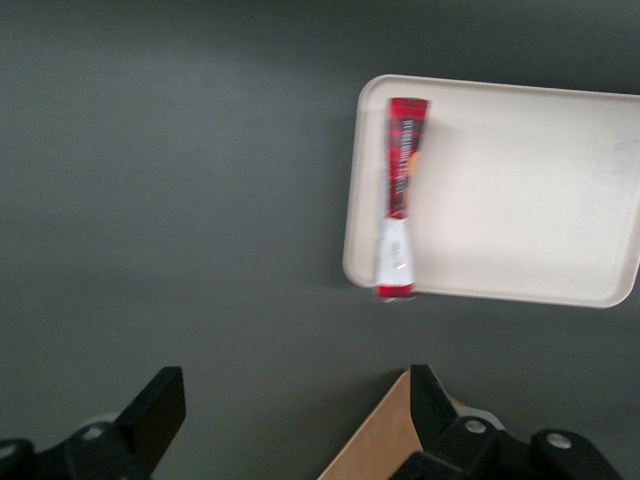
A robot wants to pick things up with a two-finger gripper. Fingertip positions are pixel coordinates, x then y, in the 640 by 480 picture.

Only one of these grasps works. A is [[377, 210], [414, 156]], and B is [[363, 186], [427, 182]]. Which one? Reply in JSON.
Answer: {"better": "B", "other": "finger_hits_object"}

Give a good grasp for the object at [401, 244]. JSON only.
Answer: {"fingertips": [[374, 199], [413, 201]]}

